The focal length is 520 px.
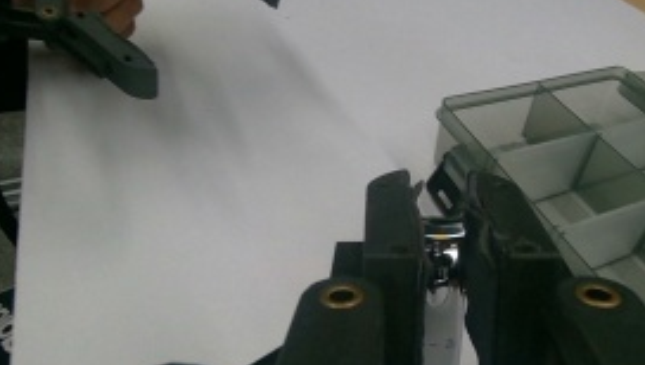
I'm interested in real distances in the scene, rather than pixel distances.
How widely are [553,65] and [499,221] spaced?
0.34 meters

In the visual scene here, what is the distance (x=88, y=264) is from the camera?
24.1 cm

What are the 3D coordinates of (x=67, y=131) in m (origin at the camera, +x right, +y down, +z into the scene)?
(-0.141, -0.028, 0.309)

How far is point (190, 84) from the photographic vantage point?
0.34 metres

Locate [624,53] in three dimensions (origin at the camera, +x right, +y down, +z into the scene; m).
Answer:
(0.245, -0.105, 0.389)

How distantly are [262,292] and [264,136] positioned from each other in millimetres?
109

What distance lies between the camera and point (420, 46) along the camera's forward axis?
38.9 cm

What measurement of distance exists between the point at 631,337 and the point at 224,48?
357 millimetres

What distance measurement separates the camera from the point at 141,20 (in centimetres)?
40.5

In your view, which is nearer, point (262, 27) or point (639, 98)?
point (639, 98)

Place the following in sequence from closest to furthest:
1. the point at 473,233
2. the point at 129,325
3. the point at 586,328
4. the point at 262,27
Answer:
the point at 586,328 → the point at 473,233 → the point at 129,325 → the point at 262,27

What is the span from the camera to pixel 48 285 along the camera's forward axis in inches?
9.20

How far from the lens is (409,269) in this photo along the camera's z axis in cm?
7.5

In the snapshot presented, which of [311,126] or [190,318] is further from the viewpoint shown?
[311,126]

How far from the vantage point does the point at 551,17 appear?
432 mm

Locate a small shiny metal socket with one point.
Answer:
(437, 254)

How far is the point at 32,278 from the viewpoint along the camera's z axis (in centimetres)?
23.7

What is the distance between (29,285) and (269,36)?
234mm
